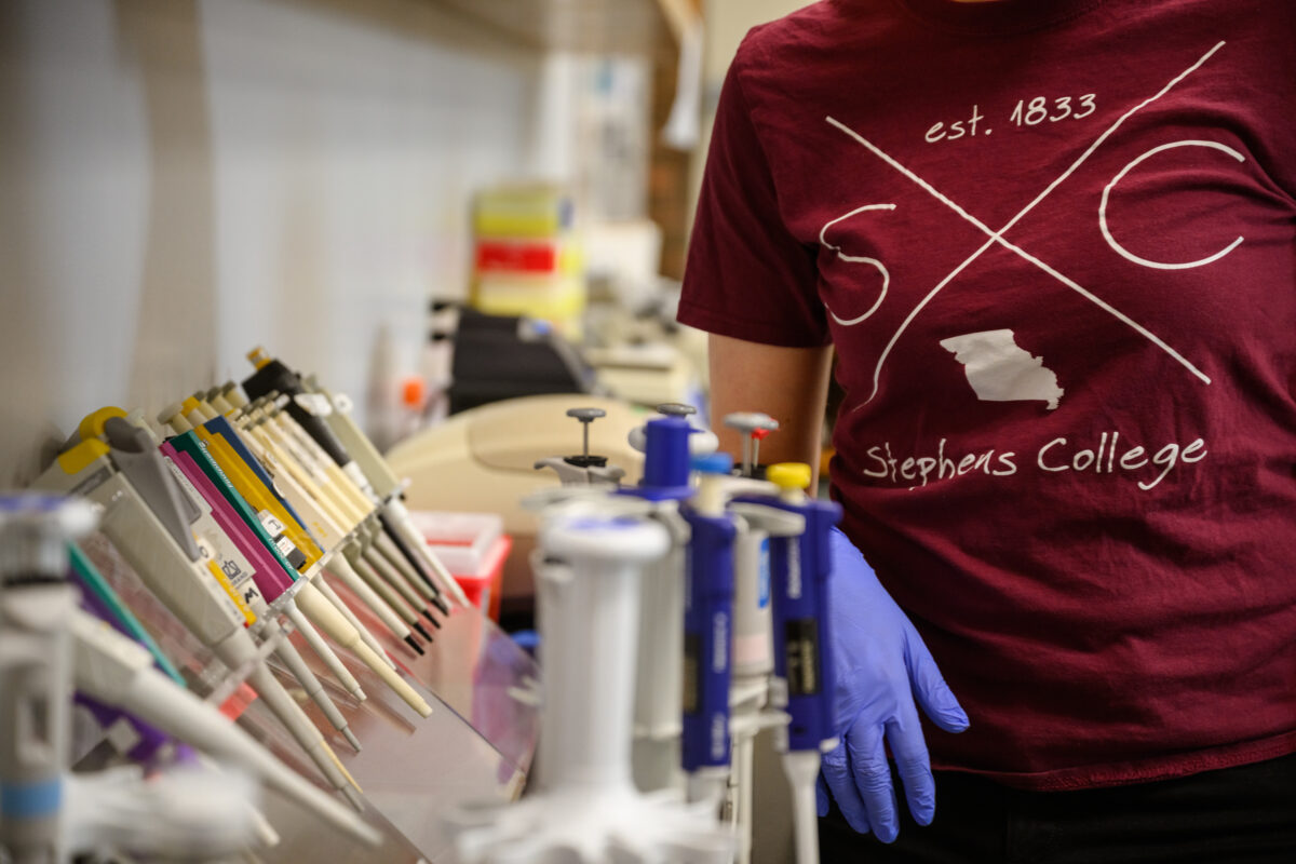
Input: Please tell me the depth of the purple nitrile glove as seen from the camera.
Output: 995 millimetres
